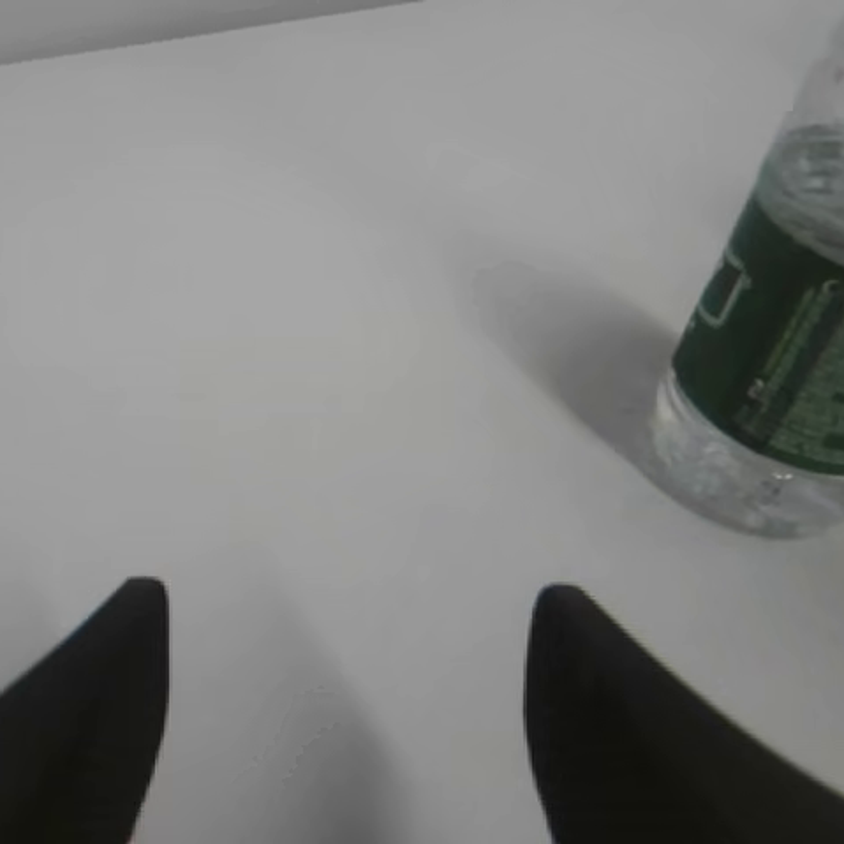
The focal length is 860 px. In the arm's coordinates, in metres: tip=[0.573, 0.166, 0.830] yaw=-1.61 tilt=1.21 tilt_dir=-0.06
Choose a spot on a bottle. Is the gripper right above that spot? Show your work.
Bottle: pixel (800, 388)
Spot straight below the gripper: (336, 808)
Gap right in the image ~ 0.100 m
Gap up in the image ~ 0.077 m
Image right, in the arm's axes = (cos(yaw), sin(yaw)) = (cos(-1.61), sin(-1.61)) = (-0.039, -0.999)
Image up, in the arm's axes = (-sin(yaw), cos(yaw)) = (0.999, -0.039)
Move = gap right * image right + gap up * image up = 0.100 * (-0.039, -0.999) + 0.077 * (0.999, -0.039) = (0.073, -0.103) m
Target = tip + move = (0.573, 0.166) + (0.073, -0.103) = (0.646, 0.063) m
Length of the move = sqrt(0.073**2 + (-0.103)**2) = 0.126 m
Lined up (within 0.02 m)? 0.126 >= 0.02, so no
